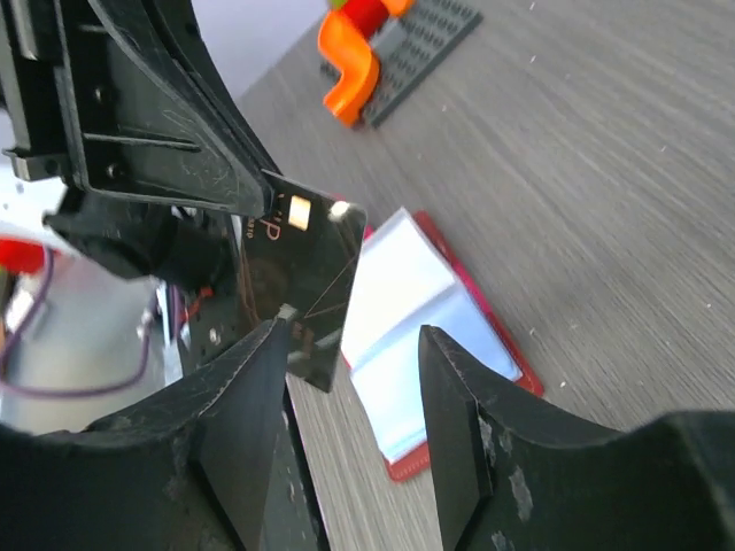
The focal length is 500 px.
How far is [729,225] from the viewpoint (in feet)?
0.818

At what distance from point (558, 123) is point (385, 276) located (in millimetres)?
154

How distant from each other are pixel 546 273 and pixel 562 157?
81 mm

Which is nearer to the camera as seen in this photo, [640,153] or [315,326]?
[315,326]

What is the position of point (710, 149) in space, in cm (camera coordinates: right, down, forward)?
(18.5, -6.8, 26.9)

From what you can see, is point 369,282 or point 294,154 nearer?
point 369,282

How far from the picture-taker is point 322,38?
50.1 cm

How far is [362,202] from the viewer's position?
1.354 feet

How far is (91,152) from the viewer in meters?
0.195

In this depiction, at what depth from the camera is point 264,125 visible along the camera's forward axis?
1.827 ft

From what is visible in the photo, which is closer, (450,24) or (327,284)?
(327,284)

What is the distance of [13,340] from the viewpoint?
69.0cm

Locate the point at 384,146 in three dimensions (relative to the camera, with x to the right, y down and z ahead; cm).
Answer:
(1.4, -11.0, 42.6)

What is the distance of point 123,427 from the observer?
0.233 feet

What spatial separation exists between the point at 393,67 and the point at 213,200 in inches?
12.17

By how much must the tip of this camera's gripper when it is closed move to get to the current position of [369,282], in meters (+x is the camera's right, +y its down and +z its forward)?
(0.007, -0.012, 0.192)

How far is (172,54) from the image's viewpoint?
0.626 ft

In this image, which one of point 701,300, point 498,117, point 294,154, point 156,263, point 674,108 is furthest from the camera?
point 294,154

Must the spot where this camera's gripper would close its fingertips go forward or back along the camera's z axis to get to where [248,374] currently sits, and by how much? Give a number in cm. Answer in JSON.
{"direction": "back", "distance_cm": 4.7}

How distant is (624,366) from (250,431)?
8.40 inches

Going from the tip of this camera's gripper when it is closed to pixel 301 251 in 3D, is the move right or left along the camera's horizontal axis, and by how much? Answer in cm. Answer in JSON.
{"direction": "left", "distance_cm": 1.9}

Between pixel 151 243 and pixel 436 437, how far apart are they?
34.9 cm

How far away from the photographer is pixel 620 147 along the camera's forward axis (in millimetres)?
300

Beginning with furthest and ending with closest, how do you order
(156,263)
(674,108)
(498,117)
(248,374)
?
(156,263), (498,117), (674,108), (248,374)

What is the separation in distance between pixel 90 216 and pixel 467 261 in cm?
28.5

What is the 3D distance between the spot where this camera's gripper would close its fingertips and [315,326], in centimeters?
4.7

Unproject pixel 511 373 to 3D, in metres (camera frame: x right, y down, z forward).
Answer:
(0.079, 0.054, 0.273)
